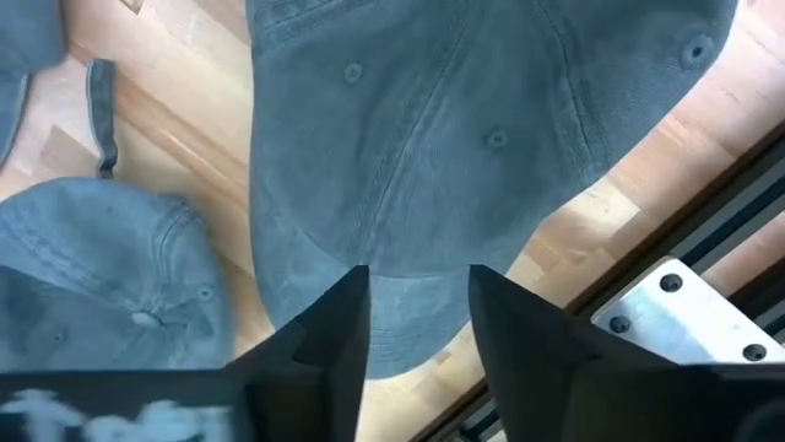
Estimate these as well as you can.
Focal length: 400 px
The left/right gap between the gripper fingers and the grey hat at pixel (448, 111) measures 1.1 centimetres to the right.
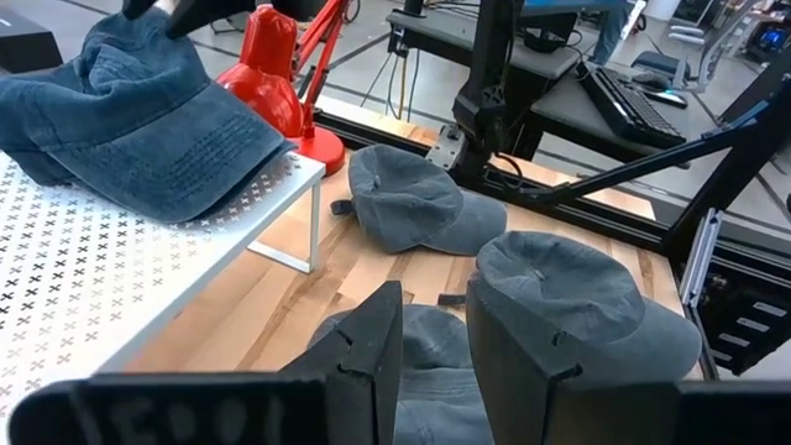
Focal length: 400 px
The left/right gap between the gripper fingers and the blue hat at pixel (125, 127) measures 21.6 centimetres to the left.
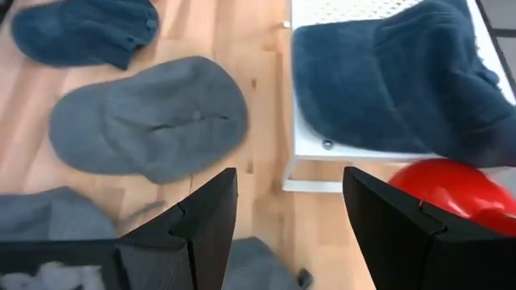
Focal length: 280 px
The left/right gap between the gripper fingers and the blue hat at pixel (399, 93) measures 9.7 centimetres to the right.
